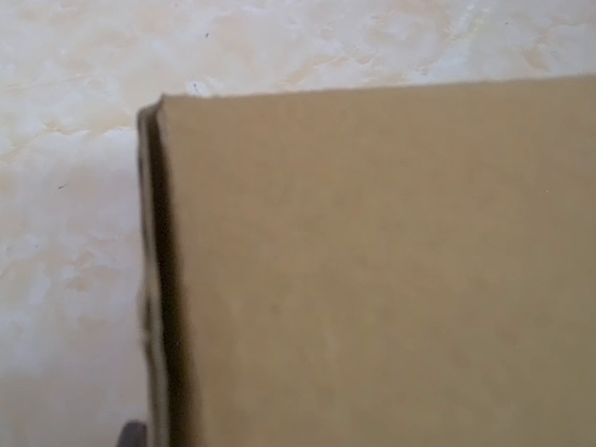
How much farther from the viewer is the spot at pixel (588, 29) than the spot at pixel (33, 364)? Use metres. Leave out the unit.
0.216
How much farther from the viewer is the spot at pixel (439, 62) than the spot at pixel (543, 213)? Use metres. Leave out the unit.
0.276
How much farther from the viewer is the spot at pixel (482, 27) than the spot at pixel (210, 84)? Use metres. Leave out the unit.
0.088
Estimate depth: the spot at pixel (285, 2). Use metres. Leave out the unit.
0.350
Estimate the distance that separates the spot at pixel (33, 364) and the spot at pixel (210, 84). Use metres. Leave out the unit.
0.175
